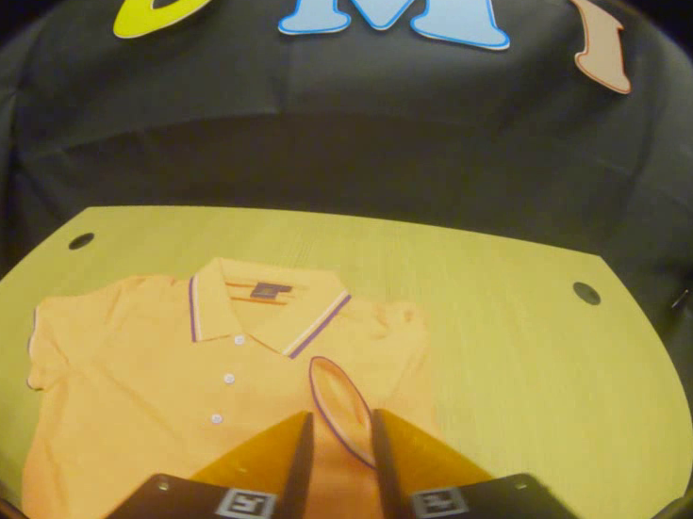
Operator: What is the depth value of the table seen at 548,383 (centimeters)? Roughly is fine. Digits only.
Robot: 23
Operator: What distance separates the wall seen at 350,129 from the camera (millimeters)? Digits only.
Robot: 396
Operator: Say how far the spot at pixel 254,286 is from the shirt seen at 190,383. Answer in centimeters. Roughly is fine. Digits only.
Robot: 14
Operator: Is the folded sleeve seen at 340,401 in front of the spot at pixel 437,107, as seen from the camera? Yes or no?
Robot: Yes
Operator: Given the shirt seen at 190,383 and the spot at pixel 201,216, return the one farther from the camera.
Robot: spot at pixel 201,216
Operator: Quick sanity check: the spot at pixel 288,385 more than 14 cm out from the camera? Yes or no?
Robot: Yes
